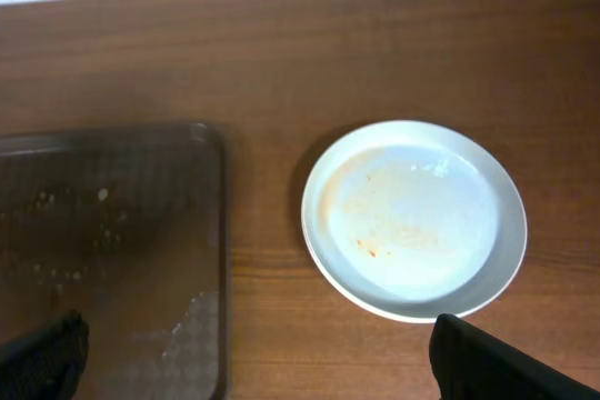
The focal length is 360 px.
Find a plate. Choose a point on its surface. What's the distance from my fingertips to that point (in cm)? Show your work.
Where the fingertips would meet: pixel (256, 331), depth ~ 9.5 cm
Plate: pixel (413, 217), depth ~ 33.3 cm
Forward = object depth - fingertip depth = 33.3 - 9.5 = 23.8 cm
Right of the fingertips ~ 14.6 cm
Down from the fingertips ~ -1.8 cm
Straight-line distance = sqrt(forward**2 + right**2 + down**2) = sqrt(23.8**2 + 14.6**2 + (-1.8)**2) = 28.0 cm
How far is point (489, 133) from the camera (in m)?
0.375
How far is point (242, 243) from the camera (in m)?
0.346
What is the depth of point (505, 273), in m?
0.294
